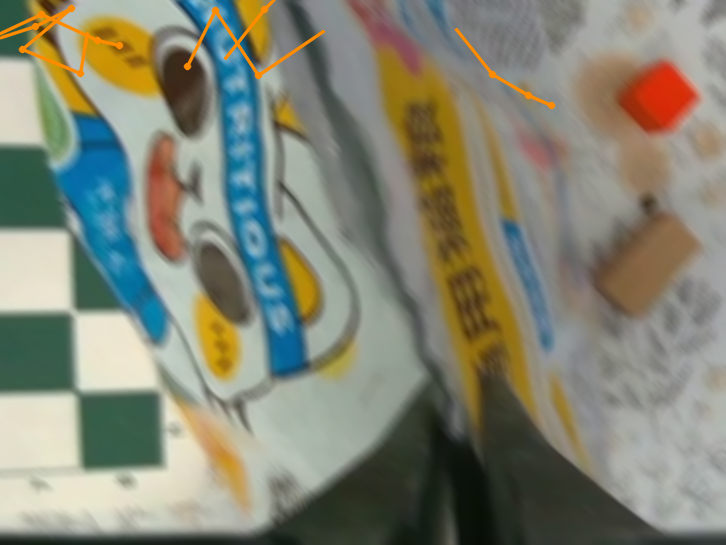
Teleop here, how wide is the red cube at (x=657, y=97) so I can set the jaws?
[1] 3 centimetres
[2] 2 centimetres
1
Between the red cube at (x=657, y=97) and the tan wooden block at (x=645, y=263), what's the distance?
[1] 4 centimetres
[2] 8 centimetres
2
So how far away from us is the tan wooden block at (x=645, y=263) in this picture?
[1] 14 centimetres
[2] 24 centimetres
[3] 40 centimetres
3
